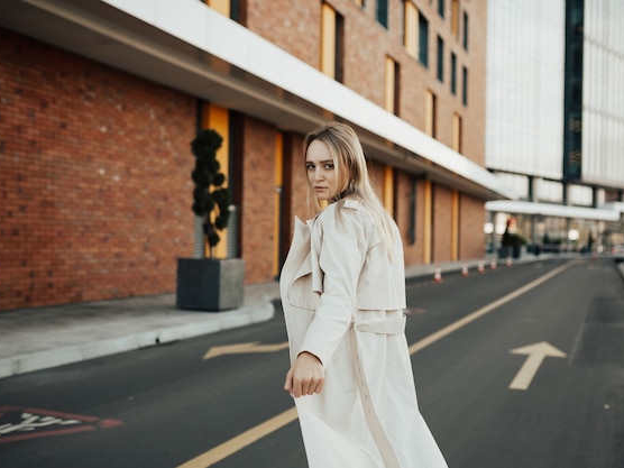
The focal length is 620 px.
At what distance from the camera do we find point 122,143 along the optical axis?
41.4 feet

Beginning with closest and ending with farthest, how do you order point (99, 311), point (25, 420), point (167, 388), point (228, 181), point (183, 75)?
point (25, 420) < point (167, 388) < point (99, 311) < point (183, 75) < point (228, 181)

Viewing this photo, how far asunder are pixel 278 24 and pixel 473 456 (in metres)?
14.8

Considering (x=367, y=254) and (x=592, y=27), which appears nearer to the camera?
(x=367, y=254)

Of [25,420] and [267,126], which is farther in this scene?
[267,126]

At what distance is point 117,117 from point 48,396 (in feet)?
26.8

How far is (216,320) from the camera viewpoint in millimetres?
9603

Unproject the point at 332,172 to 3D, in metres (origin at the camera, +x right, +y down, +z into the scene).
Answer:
(0.07, -0.22, 2.22)

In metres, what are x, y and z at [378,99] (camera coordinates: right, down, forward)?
(2.62, -5.29, 24.48)

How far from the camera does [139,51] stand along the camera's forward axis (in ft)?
36.5

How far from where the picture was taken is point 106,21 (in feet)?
32.7

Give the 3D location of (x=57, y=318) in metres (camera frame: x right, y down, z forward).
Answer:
(-3.87, 1.28, 9.39)

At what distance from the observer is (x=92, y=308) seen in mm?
10794

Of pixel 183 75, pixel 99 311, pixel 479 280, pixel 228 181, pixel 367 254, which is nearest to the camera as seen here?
pixel 367 254

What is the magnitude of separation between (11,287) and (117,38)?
449 centimetres

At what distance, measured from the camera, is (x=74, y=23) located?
31.3ft

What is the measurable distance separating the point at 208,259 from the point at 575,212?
7044 cm

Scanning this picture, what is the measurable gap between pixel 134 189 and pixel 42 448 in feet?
31.0

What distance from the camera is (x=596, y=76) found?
74628mm

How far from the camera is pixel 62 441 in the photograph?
4175 mm

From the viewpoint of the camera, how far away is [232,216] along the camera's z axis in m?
16.9

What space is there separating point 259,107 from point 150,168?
3.92 m

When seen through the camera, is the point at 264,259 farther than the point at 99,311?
Yes
